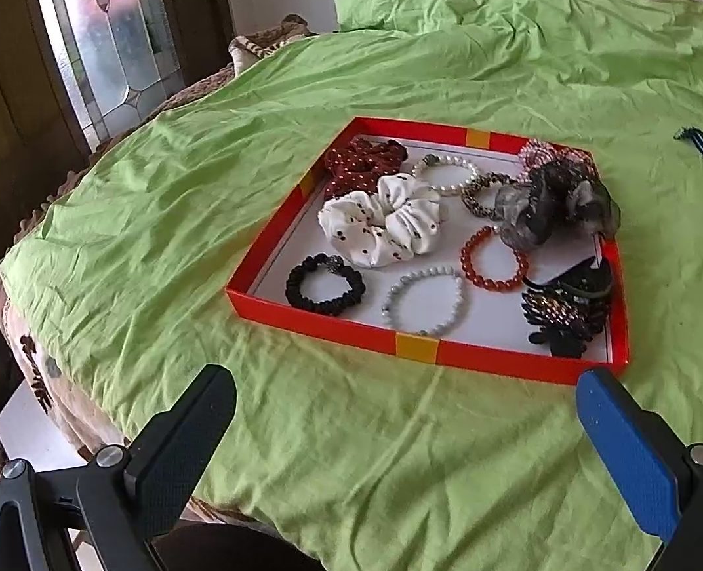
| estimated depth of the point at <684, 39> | 387 mm |
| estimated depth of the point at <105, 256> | 343 mm |
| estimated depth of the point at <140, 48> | 845 mm |
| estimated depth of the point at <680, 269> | 260 mm |
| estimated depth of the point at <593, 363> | 197 mm |
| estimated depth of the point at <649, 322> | 235 mm |
